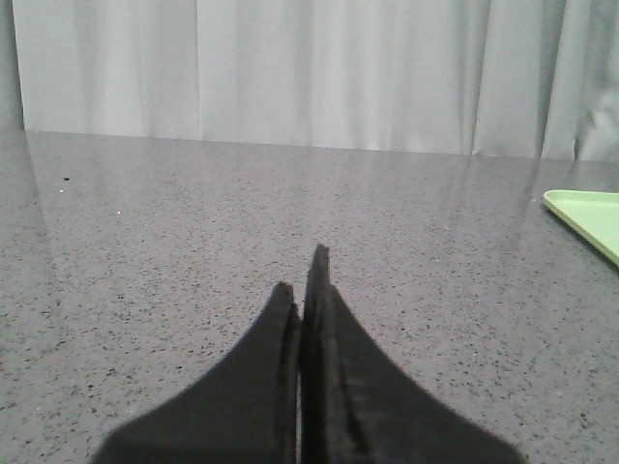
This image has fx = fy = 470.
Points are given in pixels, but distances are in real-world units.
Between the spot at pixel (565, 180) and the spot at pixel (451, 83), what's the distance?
About 0.218 metres.
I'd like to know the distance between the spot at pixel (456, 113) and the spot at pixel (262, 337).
About 0.724 metres.
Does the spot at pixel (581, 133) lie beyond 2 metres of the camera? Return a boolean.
False
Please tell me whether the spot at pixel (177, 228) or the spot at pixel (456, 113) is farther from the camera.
The spot at pixel (456, 113).
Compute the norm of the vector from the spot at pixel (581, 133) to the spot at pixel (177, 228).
About 0.652 metres.
